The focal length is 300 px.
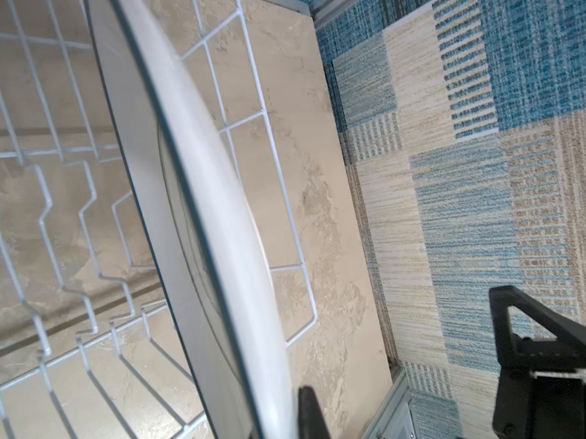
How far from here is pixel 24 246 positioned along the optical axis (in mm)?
238

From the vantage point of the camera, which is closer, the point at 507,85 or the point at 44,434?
the point at 44,434

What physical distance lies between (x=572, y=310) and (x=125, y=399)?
60.6cm

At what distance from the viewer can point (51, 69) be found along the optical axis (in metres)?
0.266

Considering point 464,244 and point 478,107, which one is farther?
point 464,244

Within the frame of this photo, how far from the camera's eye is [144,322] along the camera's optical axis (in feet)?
0.965

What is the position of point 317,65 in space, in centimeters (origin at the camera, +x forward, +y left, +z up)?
(56.4, -4.5, 26.1)

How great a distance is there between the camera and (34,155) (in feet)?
0.819

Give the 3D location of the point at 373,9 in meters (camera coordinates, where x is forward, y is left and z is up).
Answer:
(0.555, -0.143, 0.348)

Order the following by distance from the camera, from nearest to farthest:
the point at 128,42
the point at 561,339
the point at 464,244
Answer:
the point at 128,42 → the point at 561,339 → the point at 464,244

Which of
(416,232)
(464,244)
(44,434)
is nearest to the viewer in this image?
(44,434)

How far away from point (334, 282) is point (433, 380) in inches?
13.17

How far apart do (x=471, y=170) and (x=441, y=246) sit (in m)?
0.138

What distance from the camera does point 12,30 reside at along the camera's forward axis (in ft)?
0.816

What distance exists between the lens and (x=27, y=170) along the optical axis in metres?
0.245

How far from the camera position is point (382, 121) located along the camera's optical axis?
586 mm

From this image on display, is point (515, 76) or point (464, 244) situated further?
point (464, 244)

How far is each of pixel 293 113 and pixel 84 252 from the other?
35.0 cm

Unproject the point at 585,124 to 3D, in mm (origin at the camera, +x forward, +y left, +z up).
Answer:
(407, -388, 118)

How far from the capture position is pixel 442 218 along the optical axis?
55.1 centimetres

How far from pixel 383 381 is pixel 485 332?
0.704 ft

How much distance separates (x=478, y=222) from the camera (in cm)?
51.3

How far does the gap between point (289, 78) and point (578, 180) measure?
0.440 m
